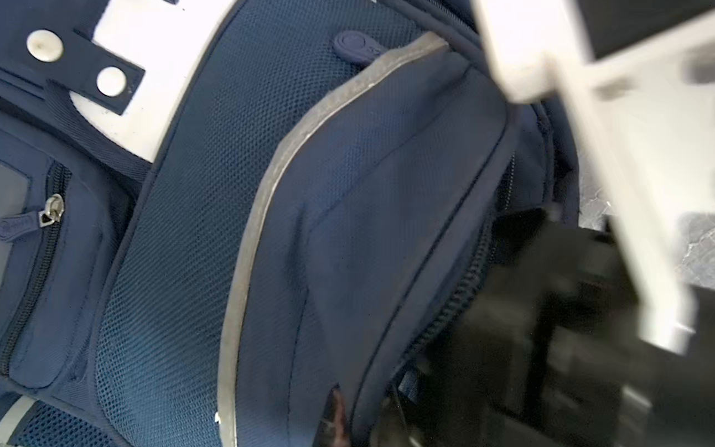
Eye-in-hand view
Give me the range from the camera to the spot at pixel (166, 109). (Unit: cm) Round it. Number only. 18
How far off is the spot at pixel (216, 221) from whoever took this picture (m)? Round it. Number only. 0.15
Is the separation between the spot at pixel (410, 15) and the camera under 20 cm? yes
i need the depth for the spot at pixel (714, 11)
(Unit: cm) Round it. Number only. 7
